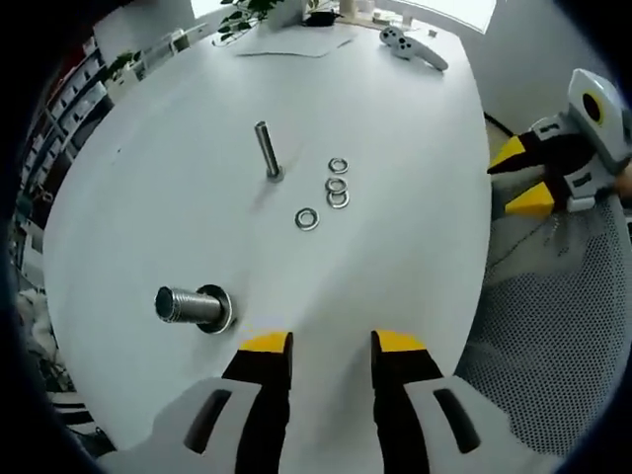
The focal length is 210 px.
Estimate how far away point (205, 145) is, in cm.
20.3
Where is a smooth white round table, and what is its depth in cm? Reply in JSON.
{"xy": [395, 127], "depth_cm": 21.1}
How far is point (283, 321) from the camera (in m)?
0.144
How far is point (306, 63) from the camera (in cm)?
27.5
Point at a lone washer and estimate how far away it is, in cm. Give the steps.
Pixel: (307, 217)
Opposite edges: (294, 219), (319, 219)
Size in pixels = 319 − 294 = 25 px
Real size ≈ 2.0 cm
Distance = focal length × real size ÷ size in pixels = 210 × 2.0 ÷ 25 = 16.8 cm
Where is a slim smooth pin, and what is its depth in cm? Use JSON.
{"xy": [265, 150], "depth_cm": 14.7}
